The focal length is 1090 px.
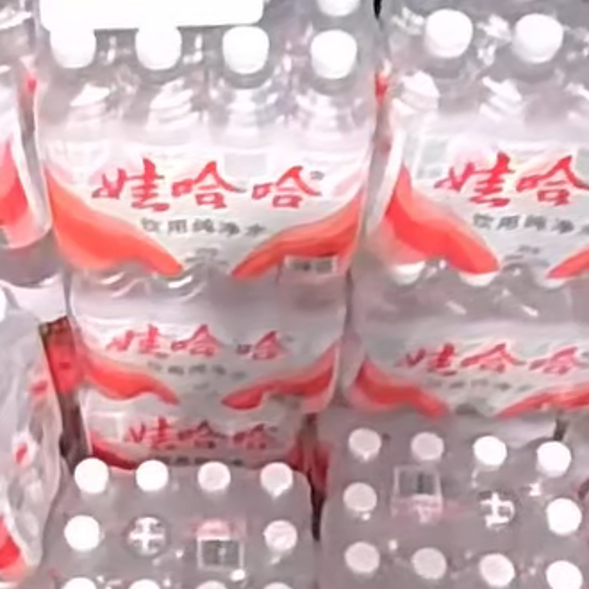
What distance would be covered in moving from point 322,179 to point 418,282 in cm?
16.7

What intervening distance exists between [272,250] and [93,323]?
206mm

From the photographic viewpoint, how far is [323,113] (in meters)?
0.783

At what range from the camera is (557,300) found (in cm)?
95.8

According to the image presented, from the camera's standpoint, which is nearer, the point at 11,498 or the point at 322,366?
the point at 11,498

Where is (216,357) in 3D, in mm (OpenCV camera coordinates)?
(-73, 59, 1015)

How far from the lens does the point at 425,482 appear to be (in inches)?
41.93

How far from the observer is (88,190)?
82.1 cm

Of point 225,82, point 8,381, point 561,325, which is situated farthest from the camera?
point 561,325

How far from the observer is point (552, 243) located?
859mm

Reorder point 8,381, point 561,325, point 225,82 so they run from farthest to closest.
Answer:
point 561,325 > point 8,381 > point 225,82

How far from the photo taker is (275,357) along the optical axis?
3.314ft

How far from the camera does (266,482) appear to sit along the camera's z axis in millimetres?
1063

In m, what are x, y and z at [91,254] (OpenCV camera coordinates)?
(-0.170, -0.034, 0.908)

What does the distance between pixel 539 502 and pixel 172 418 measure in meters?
0.383

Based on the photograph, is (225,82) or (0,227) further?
(0,227)

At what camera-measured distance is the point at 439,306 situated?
0.961 m

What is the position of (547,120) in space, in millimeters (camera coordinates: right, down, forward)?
(175, -121, 781)

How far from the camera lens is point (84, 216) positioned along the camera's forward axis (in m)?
0.853

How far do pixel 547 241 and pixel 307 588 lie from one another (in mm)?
432

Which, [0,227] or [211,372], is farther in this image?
[211,372]

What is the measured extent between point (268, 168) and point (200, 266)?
138mm

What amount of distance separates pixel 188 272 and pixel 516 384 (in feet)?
1.091
